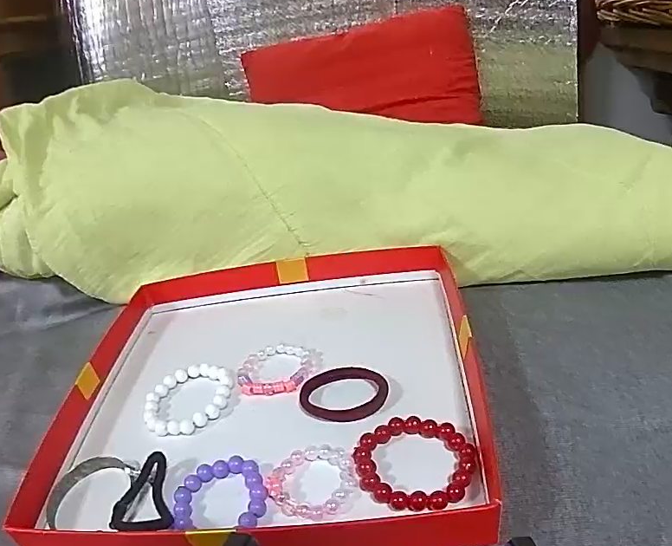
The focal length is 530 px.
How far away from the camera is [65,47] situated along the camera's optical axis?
3.229ft

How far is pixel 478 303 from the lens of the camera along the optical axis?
40.9 cm

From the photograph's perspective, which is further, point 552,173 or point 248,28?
point 248,28

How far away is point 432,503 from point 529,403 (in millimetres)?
103

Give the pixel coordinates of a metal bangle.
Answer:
(90, 484)

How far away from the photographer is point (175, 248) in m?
0.477

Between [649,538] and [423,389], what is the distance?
0.522 feet

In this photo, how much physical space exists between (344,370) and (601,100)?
0.915 m

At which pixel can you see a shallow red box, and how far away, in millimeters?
(281,544), 213 millimeters

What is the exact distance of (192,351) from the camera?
0.396m

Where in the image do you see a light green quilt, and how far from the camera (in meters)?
(332,202), 0.456 meters

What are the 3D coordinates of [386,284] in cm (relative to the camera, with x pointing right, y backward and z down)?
(4.1, -43.8, 0.9)

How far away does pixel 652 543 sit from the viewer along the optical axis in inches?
7.59

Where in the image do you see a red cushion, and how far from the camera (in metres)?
(371,63), 0.898 metres

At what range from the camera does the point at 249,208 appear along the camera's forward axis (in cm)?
46.3

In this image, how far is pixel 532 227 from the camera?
0.415 metres

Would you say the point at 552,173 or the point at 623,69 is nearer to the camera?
the point at 552,173

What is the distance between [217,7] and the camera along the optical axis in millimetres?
941

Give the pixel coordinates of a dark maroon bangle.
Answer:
[343,394]

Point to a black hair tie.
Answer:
[142,494]

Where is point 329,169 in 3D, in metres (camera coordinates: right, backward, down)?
(-0.006, -0.460, -0.091)

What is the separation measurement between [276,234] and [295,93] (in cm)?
56.1

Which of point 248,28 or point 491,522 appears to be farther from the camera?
point 248,28
